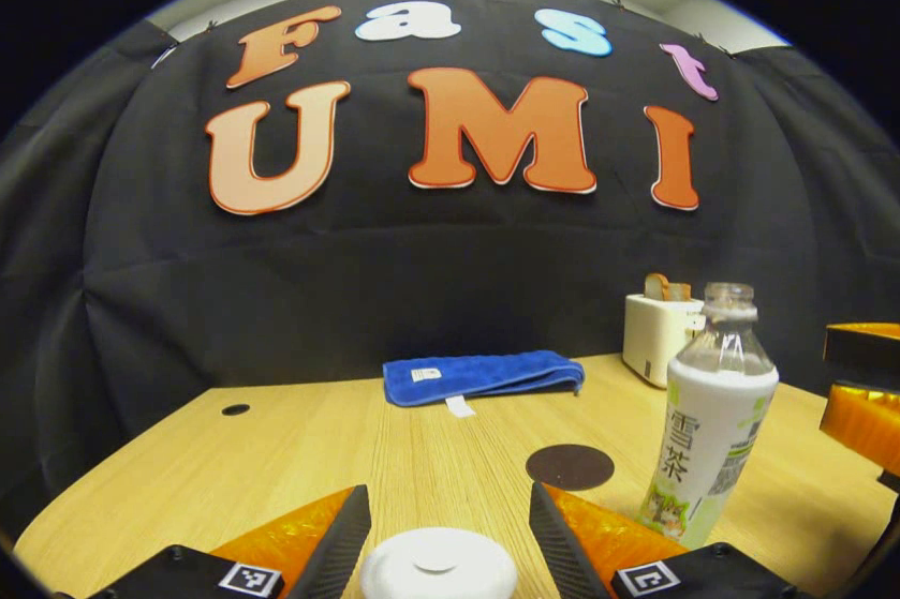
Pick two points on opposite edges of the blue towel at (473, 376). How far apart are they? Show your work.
Physical size ~ 34.7 cm
Edges: (385, 384), (582, 367)
Apparent size = sqrt((582 - 385)**2 + (384 - 367)**2) = 198 px
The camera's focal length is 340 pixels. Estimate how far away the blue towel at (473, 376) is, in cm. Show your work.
Distance = focal length * physical size / apparent size = 340 * 34.7 / 198 = 59.6 cm
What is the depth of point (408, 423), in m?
0.488
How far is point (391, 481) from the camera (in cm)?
33.5
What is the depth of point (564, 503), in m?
0.121
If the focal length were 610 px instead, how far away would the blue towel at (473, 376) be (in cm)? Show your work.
Distance = focal length * physical size / apparent size = 610 * 34.7 / 198 = 106.9 cm
